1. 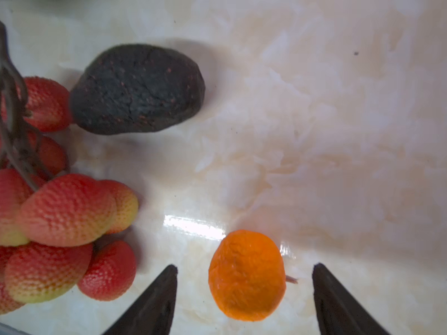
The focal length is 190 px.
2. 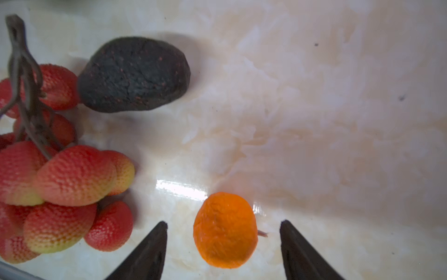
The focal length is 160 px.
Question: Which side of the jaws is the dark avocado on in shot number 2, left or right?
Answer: left

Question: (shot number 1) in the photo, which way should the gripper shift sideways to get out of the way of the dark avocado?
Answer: right

